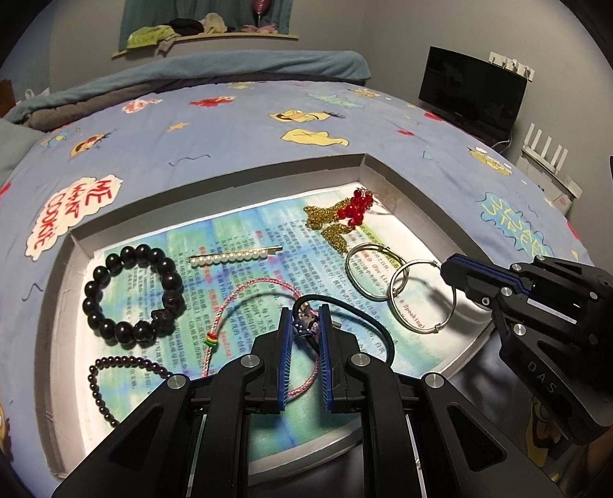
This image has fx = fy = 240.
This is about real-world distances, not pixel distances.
The estimated distance from point 289,333 to point 219,134 is 34.8 centimetres.
Looking at point 274,98 and point 407,80, what sits nearer the lens is point 274,98.
The estimated depth of point 451,183 from the camera is 29.4 centimetres.
Seen from the camera, point 329,208 lies further off than point 289,333 by about 11.3 centimetres.
Point 132,144 lies at roughly 31.6 centimetres from the camera.
The estimated distance from point 407,80 to point 274,98 is 154.0 centimetres.
Along the camera's viewing axis, point 219,134 is 33.5 centimetres out.
